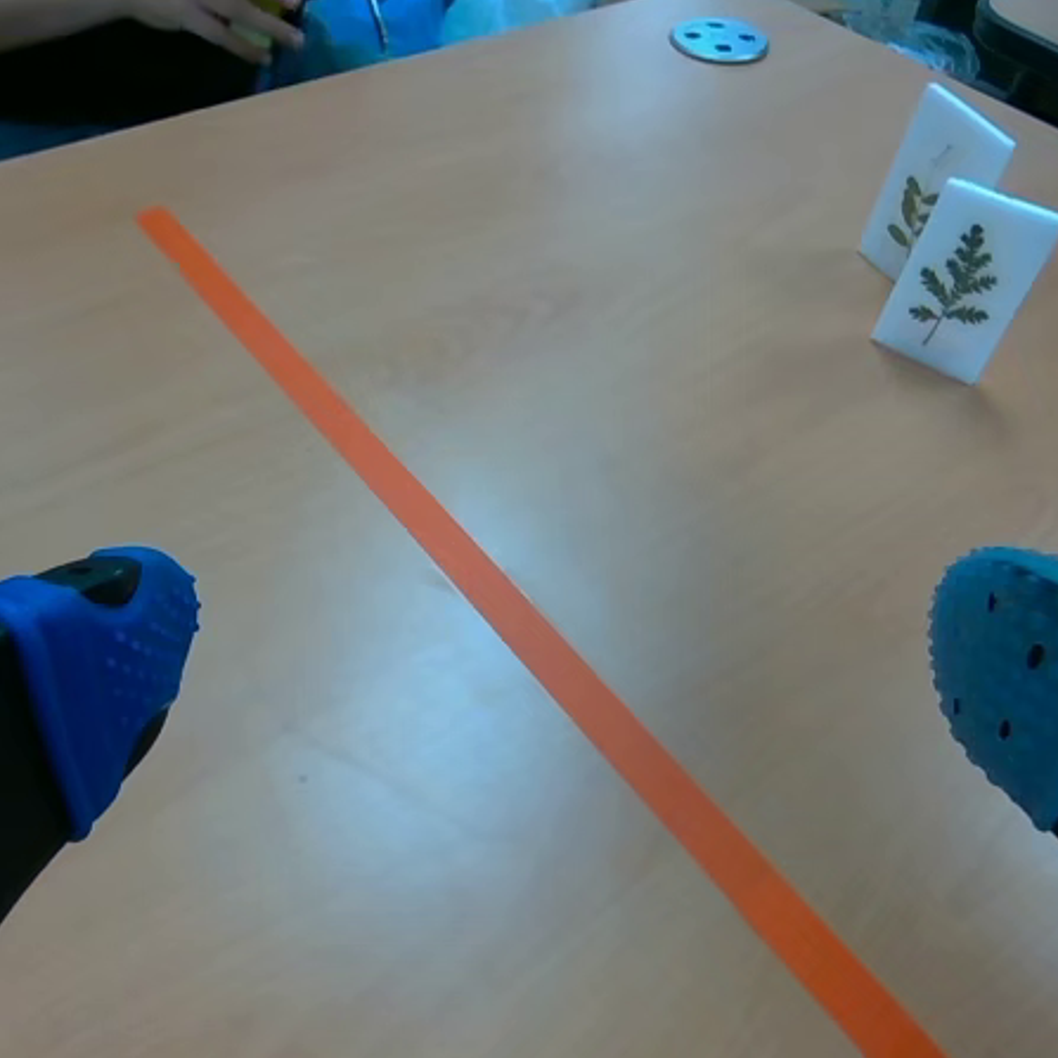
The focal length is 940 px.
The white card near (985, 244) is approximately 5.5 centimetres in width.
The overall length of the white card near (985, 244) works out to 8.3 centimetres.
